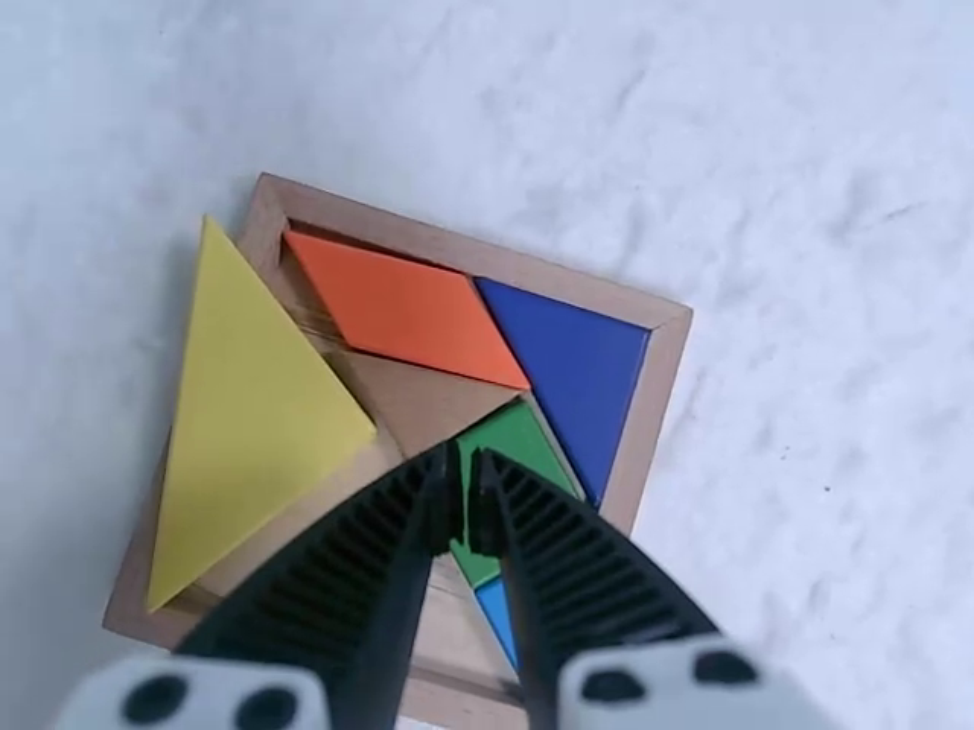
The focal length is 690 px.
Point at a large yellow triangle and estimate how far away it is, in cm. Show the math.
Location: (251, 402)
Edge pixels: (175, 412), (370, 442)
Size in the image = sqrt((370 - 175)**2 + (442 - 412)**2) = 197 px
Actual size ~ 4.9 cm
Distance from the camera = focal length * actual size / size in the image = 690 * 4.9 / 197 = 17.2 cm
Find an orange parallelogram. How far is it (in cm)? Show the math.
Location: (408, 311)
Edge pixels: (394, 359), (419, 263)
Size in the image = sqrt((419 - 394)**2 + (359 - 263)**2) = 99 px
Actual size ~ 2.6 cm
Distance from the camera = focal length * actual size / size in the image = 690 * 2.6 / 99 = 18.1 cm
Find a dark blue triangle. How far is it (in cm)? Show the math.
Location: (588, 373)
Edge pixels: (533, 394), (651, 332)
Size in the image = sqrt((651 - 533)**2 + (394 - 332)**2) = 133 px
Actual size ~ 3.6 cm
Distance from the camera = focal length * actual size / size in the image = 690 * 3.6 / 133 = 18.7 cm
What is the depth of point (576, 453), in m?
0.18
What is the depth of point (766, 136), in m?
0.20
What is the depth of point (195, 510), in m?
0.17
